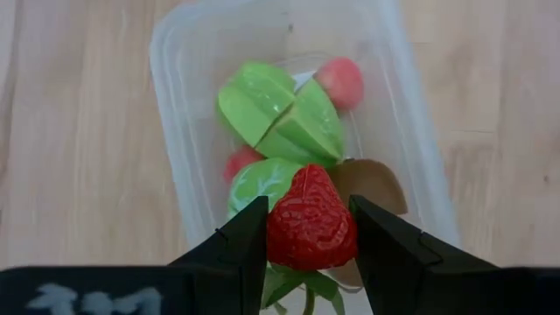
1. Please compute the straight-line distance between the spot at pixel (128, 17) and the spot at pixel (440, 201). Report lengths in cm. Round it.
They're about 24 cm apart.
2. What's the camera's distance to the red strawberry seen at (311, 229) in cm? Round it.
8 cm, roughly.
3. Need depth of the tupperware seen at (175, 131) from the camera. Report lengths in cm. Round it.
Depth: 19 cm.
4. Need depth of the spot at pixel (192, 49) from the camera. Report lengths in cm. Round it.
About 19 cm.
